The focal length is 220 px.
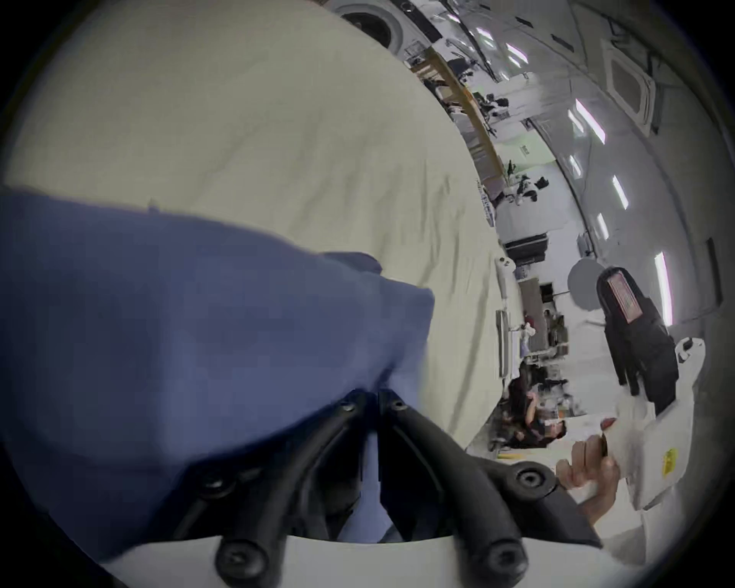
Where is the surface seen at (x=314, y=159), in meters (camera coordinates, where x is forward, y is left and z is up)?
(0.126, 0.036, 0.091)

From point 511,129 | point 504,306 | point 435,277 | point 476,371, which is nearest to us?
point 435,277

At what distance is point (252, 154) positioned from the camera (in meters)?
0.09

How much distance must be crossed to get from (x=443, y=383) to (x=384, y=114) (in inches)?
13.32

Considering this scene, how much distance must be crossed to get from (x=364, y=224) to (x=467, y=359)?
226mm

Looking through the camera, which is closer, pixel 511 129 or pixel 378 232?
pixel 378 232

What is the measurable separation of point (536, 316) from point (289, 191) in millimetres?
3702

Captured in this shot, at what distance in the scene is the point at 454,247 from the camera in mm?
296

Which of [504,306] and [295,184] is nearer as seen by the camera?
[295,184]

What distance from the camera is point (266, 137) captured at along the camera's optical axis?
0.327 ft

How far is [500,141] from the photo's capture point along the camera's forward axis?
3.68 metres

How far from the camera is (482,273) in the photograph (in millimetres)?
391

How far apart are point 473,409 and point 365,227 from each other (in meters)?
0.29

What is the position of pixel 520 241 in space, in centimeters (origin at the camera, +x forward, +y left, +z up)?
(425.9, -360.6, 125.9)

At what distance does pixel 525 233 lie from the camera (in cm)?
378.4

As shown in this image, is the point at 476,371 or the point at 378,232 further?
the point at 476,371

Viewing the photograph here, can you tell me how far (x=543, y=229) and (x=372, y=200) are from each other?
5.13 m

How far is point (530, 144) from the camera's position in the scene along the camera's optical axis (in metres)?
3.23

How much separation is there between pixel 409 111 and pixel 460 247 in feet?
0.91

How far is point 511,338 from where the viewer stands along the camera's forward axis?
0.52 meters

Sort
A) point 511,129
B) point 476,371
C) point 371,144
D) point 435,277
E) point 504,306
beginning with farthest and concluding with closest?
point 511,129 → point 504,306 → point 476,371 → point 435,277 → point 371,144

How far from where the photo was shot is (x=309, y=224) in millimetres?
119

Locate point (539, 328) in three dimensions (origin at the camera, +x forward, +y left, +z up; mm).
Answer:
(2622, -2601, -518)
